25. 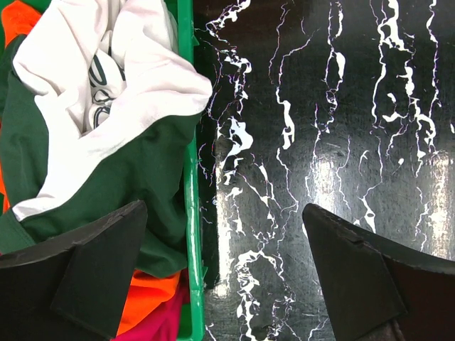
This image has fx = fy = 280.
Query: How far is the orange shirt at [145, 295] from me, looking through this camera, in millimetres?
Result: About 256 millimetres.
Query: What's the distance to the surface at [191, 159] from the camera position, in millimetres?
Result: About 254 millimetres.
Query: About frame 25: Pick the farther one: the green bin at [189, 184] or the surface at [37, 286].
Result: The green bin at [189, 184].
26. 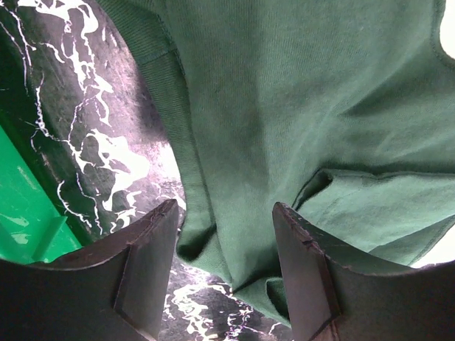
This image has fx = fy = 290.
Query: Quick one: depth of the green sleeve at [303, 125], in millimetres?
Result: About 136 millimetres.
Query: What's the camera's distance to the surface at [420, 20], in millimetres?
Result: About 115 millimetres.
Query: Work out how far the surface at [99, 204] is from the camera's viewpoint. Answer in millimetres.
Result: About 186 millimetres.
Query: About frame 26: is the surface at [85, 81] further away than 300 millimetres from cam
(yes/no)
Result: No.
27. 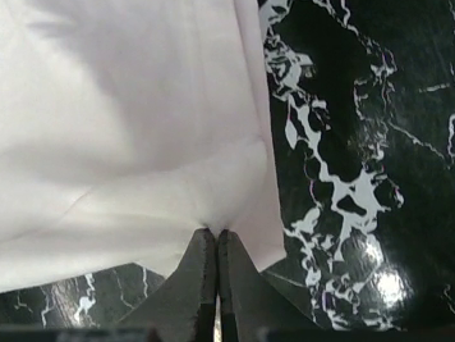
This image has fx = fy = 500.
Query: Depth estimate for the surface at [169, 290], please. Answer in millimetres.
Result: About 98 millimetres.
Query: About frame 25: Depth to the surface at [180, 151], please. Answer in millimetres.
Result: About 237 millimetres.
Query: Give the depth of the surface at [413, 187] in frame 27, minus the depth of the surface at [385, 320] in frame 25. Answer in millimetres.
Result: 210 millimetres.
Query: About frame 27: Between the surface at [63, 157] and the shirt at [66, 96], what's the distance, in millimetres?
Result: About 24 millimetres.
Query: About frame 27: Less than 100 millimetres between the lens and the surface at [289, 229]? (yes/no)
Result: No.
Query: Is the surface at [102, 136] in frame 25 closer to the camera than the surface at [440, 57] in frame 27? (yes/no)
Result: Yes.
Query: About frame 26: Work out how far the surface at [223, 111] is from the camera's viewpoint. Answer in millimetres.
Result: About 129 millimetres.
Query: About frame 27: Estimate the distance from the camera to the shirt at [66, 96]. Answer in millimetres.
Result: About 202 millimetres.
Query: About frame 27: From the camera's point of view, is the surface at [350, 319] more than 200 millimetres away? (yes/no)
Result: Yes.
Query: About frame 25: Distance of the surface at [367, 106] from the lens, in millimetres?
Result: About 291 millimetres.
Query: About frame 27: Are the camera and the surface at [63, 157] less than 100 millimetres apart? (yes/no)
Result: No.
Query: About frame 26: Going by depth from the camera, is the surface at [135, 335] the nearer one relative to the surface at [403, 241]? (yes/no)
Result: Yes.
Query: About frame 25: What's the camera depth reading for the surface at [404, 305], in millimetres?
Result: About 66 millimetres.
